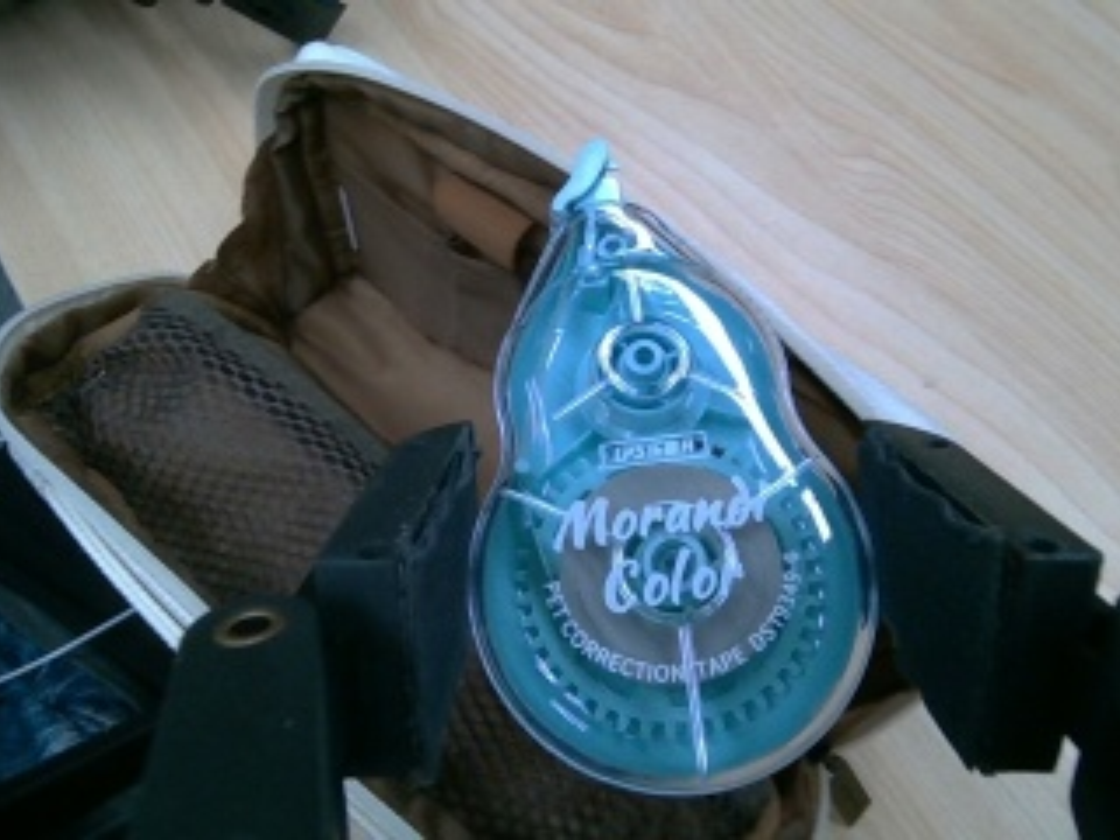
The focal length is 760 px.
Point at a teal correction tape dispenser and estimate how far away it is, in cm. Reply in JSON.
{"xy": [677, 586], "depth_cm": 7.7}
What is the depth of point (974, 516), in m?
0.074
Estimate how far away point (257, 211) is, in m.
0.217
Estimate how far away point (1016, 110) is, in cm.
29.4
